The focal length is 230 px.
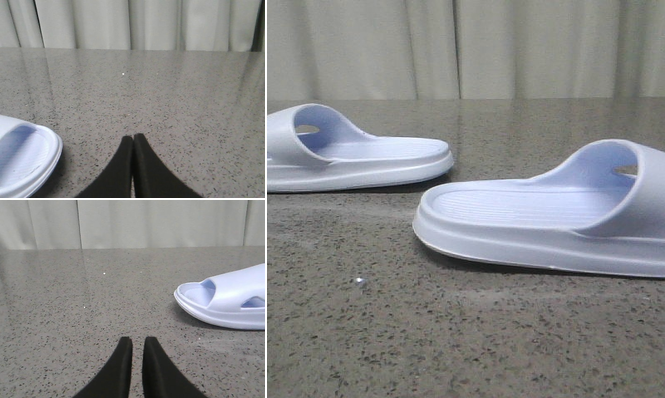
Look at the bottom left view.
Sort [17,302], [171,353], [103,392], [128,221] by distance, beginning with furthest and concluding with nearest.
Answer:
[128,221] > [17,302] > [171,353] > [103,392]

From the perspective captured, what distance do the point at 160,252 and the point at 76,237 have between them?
22.6 cm

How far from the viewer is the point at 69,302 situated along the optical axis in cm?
34.7

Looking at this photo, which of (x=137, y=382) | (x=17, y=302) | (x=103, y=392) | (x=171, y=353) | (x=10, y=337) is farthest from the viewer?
(x=17, y=302)

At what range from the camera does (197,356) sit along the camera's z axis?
0.763 ft

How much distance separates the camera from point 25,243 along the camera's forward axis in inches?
24.23

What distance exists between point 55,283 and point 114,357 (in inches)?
13.99

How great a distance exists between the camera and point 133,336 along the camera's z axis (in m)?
0.27

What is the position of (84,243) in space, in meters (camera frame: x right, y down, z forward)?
(-0.128, -0.149, 0.612)

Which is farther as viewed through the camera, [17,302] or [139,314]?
[17,302]

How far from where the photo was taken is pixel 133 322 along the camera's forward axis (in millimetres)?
293

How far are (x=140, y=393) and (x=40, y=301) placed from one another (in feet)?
0.75

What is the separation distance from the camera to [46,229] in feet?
1.95

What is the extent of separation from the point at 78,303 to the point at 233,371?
0.23m

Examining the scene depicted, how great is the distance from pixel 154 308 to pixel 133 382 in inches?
5.24

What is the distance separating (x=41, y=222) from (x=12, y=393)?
490 millimetres

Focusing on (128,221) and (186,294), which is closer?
(186,294)

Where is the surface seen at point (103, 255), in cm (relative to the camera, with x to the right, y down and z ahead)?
(-7.2, -10.6, 56.1)

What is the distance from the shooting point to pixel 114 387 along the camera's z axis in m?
0.07

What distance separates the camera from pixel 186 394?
69 millimetres

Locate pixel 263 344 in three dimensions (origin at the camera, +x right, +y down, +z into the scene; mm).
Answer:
(141, 48, 248)

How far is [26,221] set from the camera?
1.924ft

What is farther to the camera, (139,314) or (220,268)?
(220,268)
